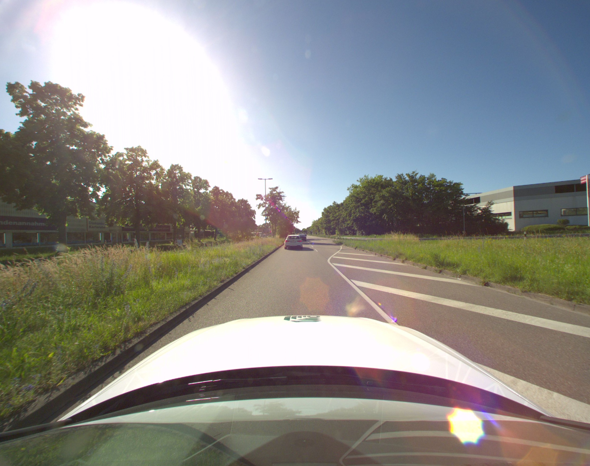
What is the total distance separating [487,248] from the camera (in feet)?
38.6

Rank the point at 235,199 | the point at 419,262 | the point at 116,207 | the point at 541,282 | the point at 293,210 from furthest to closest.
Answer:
the point at 235,199, the point at 293,210, the point at 116,207, the point at 419,262, the point at 541,282

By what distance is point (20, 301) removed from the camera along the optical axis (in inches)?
129

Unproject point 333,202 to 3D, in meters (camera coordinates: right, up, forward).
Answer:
(12.24, 10.31, 78.27)

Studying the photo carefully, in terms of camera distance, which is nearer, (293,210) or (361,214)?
(361,214)

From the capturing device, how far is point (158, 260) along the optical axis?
6.73 metres

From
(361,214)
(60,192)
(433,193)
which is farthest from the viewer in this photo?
(361,214)

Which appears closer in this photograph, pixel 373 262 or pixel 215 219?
pixel 373 262

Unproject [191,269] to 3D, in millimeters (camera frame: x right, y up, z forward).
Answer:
(-3403, -1169, 6979)

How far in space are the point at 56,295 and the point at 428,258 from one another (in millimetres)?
11517

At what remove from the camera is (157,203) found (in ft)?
110

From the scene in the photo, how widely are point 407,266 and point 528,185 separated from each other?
43787mm

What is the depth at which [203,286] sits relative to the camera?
5673mm

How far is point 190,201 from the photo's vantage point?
1964 inches

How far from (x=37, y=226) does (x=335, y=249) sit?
1426 inches

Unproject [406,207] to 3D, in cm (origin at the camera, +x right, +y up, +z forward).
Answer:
(1959, 428, 4014)

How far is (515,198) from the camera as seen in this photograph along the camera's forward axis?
123 feet

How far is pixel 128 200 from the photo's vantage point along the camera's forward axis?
31.1 meters

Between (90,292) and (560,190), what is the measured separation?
6677 centimetres

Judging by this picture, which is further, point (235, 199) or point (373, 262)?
point (235, 199)

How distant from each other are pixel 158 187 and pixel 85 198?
13.9 m

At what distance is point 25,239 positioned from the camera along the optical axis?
96.9ft

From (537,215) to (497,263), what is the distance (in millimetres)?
45278
